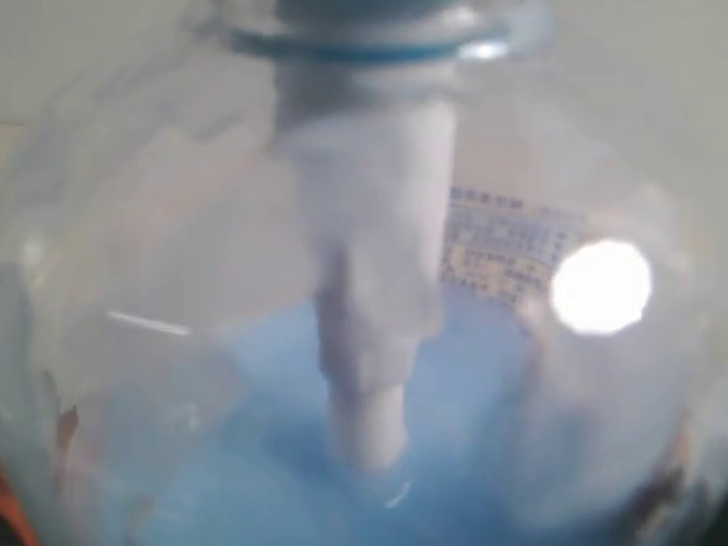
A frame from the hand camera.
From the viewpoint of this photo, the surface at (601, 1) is 350mm away.
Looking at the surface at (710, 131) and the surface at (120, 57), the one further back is the surface at (120, 57).
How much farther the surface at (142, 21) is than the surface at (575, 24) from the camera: 57mm.
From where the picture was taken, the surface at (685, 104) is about 374mm away.
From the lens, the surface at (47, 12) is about 424mm away.
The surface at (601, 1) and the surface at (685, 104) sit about 83mm from each other.
